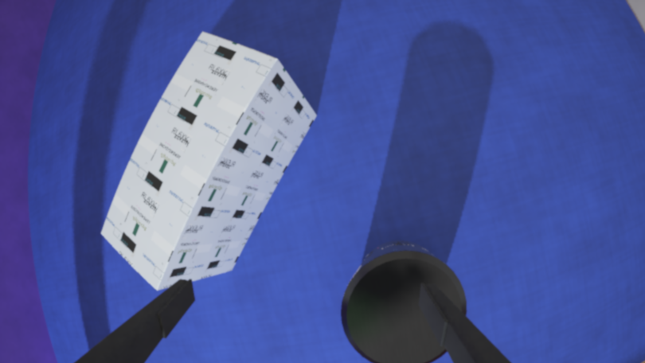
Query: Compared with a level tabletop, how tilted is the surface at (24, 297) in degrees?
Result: 90°.
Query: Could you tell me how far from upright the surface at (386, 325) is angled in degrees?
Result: 90°.
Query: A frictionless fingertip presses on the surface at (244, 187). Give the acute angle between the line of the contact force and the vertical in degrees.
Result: 90°.
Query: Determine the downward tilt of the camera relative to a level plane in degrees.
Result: 76°.
